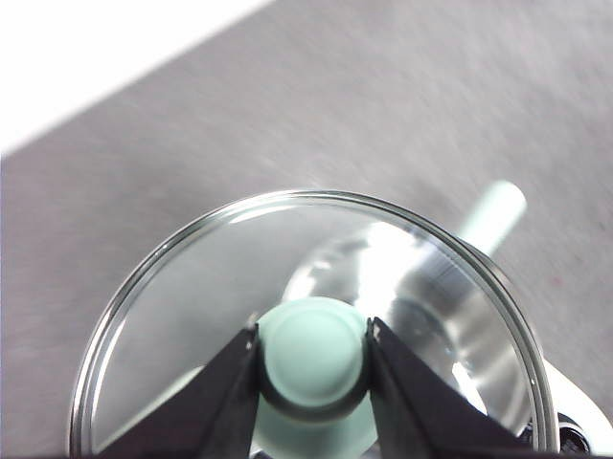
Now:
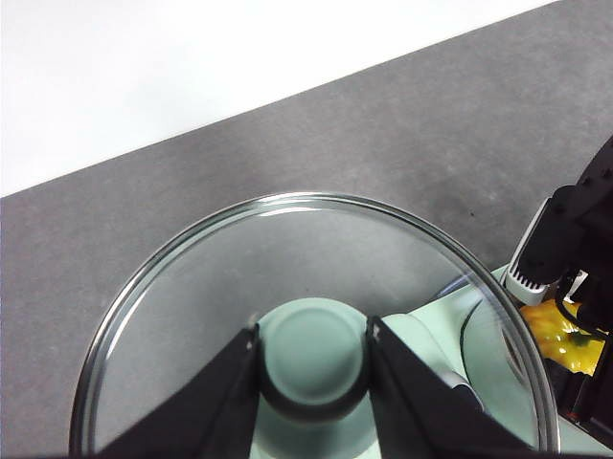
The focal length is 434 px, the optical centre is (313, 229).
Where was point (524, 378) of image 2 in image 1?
moved
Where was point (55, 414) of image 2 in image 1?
out of view
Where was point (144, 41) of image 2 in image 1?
out of view
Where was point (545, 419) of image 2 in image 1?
moved
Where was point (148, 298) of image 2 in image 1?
moved
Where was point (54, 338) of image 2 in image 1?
out of view
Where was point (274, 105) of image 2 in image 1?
[54, 130]
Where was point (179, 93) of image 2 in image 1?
out of view
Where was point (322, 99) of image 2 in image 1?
[111, 111]
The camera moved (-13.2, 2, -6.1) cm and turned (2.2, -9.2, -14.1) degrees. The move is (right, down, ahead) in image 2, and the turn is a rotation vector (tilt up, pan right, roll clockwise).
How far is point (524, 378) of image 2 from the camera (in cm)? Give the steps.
Same point in image 1: it moved, so can't triangulate
Depth by eye ≈ 15.7 cm
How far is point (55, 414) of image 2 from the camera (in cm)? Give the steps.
Same point in image 1: out of view, so can't triangulate
Depth by eye ≈ 42.1 cm
